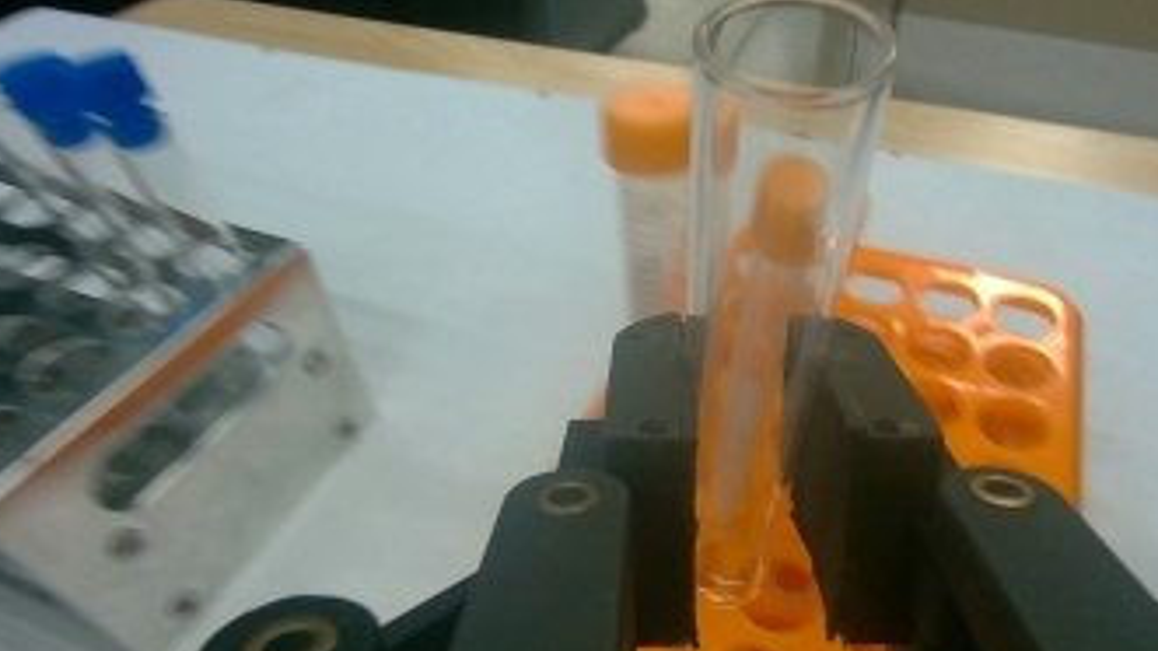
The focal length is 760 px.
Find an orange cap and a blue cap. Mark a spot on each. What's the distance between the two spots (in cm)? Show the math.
Orange cap: at (645, 110), depth ≈ 14.8 cm
Blue cap: at (40, 82), depth ≈ 18.3 cm
Offset across the image ≈ 15.0 cm
Depth offset = 18.3 - 14.8 = 3.5 cm
Straight-line distance = √(offset across the image² + depth offset²) = √(15.0² + 3.5²) = 15.4 cm
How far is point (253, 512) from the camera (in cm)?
22.6
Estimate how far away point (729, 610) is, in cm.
16.4
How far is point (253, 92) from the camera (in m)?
0.443
